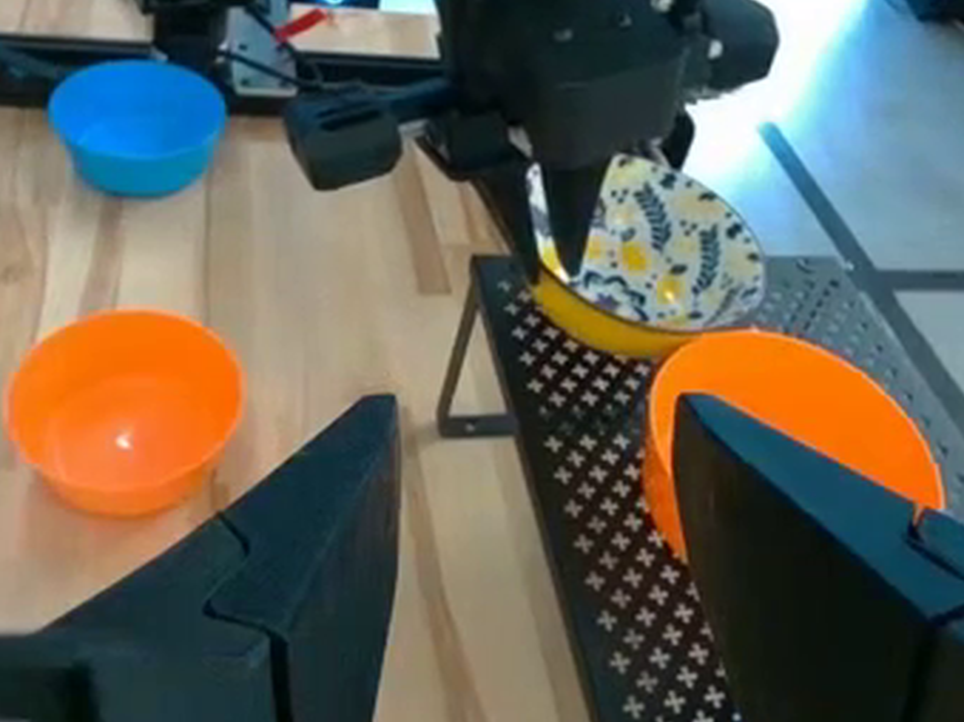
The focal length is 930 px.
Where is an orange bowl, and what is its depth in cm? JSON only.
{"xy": [123, 390], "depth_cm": 52.8}
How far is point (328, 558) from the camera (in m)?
0.069
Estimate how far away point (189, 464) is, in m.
0.505
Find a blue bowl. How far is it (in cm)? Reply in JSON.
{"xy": [137, 112], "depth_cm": 69.4}
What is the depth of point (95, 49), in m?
0.736
